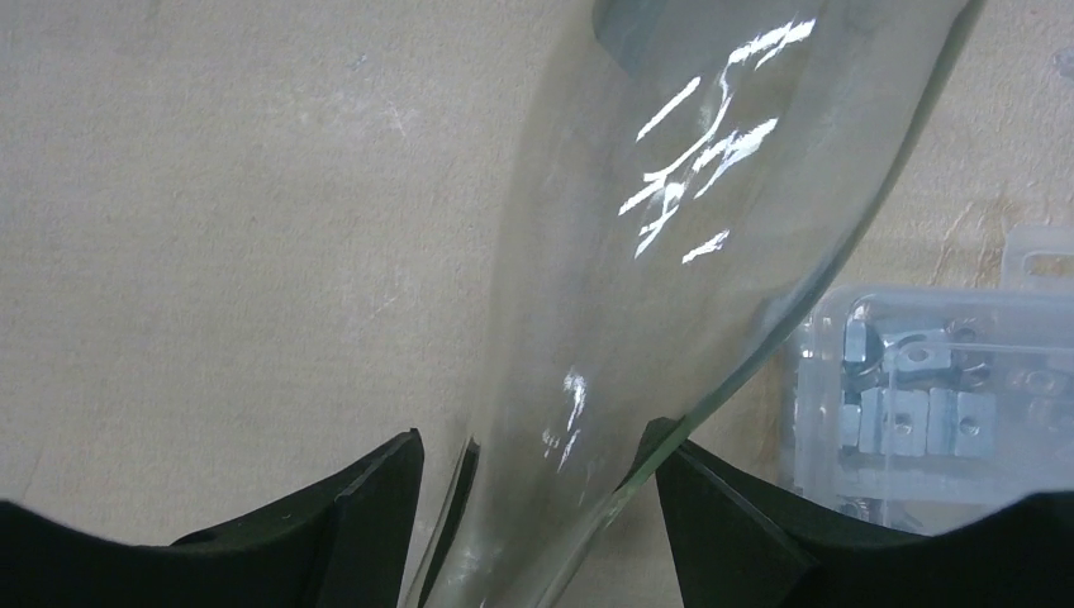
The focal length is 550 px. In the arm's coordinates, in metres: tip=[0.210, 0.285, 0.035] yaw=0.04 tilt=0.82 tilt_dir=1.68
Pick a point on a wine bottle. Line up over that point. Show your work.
Wine bottle: at (660, 253)
Spot straight below the gripper: (544, 434)
Error right in the picture ≈ 0.036 m
Error up in the picture ≈ 0.055 m
Picture right, in the arm's axes = (cos(yaw), sin(yaw)) = (cos(0.04), sin(0.04)) = (0.999, 0.040)
Picture up, in the arm's axes = (-sin(yaw), cos(yaw)) = (-0.040, 0.999)
Move = error right × picture right + error up × picture up = 0.036 × (0.999, 0.040) + 0.055 × (-0.040, 0.999) = (0.034, 0.056) m
New position = tip + move = (0.210, 0.285) + (0.034, 0.056) = (0.244, 0.341) m
Distance to move = √(0.034² + 0.056²) = 0.066 m
Lined up before moving (within 0.02 m)? 0.066 ≥ 0.02, so no
